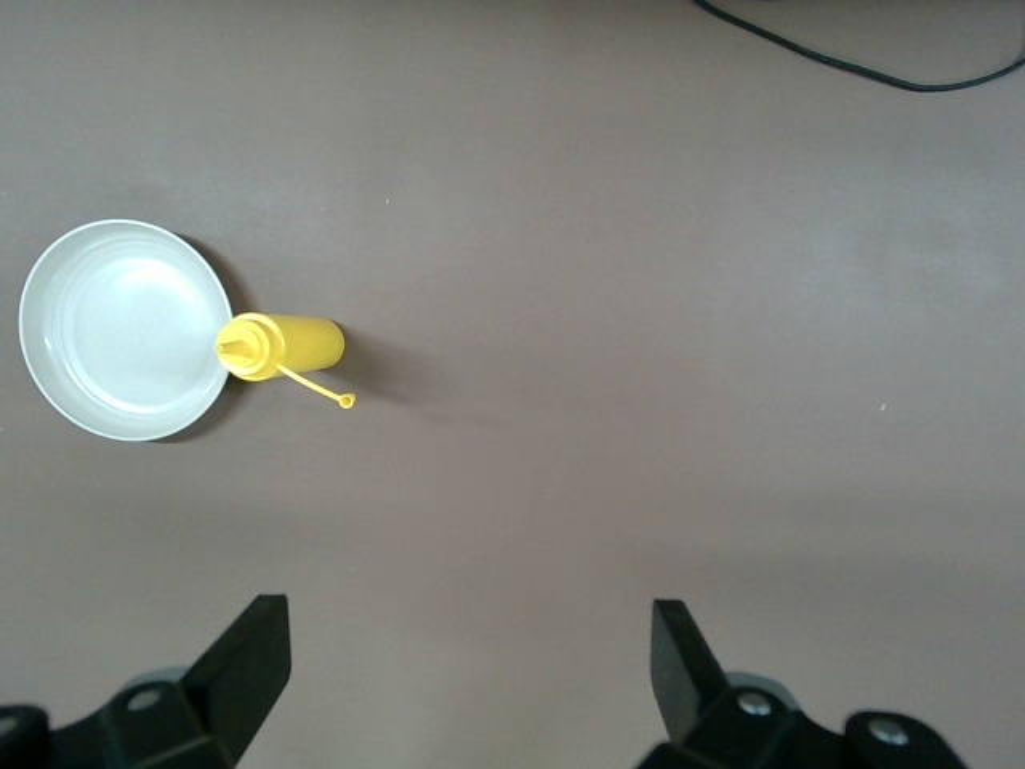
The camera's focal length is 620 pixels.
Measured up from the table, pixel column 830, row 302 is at 0.000 metres.
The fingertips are 0.405 metres off the table.
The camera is 0.561 metres above the table.
